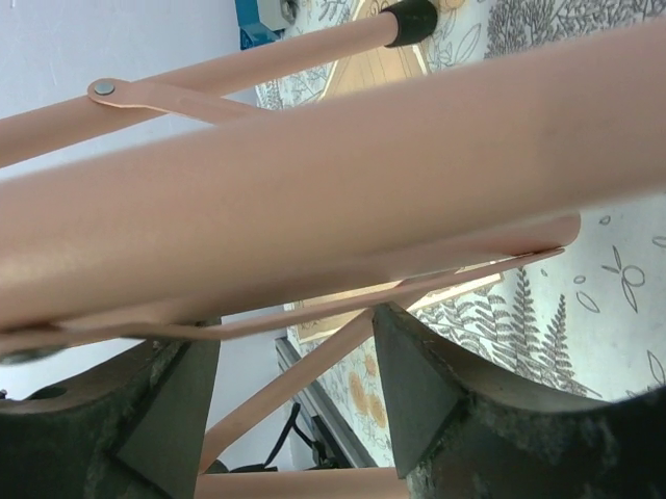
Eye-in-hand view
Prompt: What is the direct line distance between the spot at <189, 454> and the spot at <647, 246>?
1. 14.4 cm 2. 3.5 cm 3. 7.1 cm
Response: 1

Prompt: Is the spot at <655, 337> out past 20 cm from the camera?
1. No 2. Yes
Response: 1

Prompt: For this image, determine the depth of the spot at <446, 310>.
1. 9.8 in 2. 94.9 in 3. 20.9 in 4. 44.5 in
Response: 1

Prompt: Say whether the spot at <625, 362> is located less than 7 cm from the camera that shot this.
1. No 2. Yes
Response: 1

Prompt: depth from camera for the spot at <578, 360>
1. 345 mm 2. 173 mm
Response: 2

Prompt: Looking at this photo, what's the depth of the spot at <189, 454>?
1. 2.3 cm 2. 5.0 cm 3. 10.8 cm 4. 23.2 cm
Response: 3

